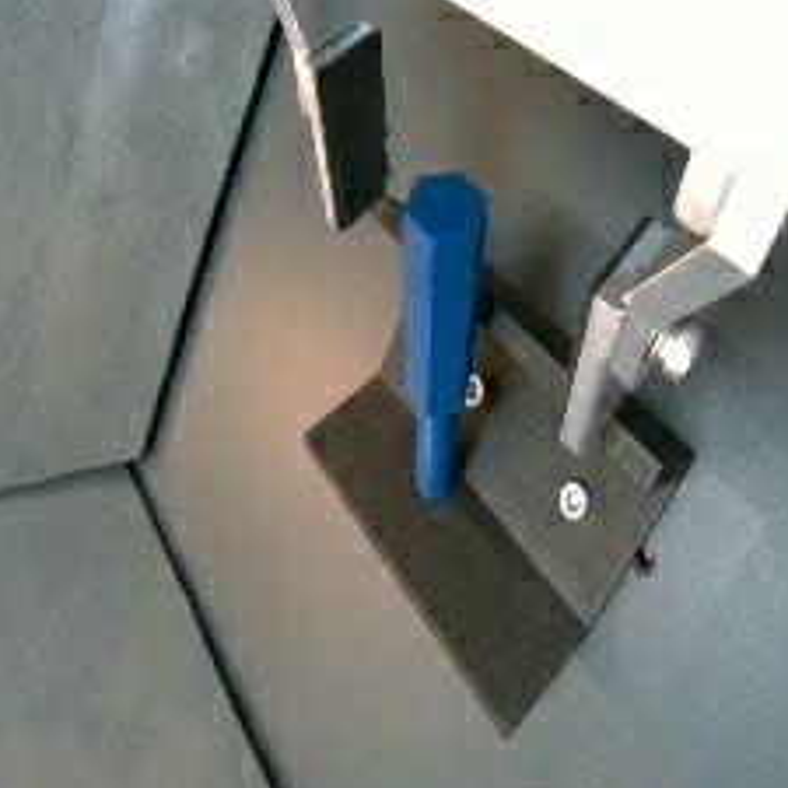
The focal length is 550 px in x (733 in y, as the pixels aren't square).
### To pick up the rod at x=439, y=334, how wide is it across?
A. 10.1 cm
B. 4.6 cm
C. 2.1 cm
C. 2.1 cm

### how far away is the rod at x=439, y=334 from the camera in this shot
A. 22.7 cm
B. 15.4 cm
B. 15.4 cm

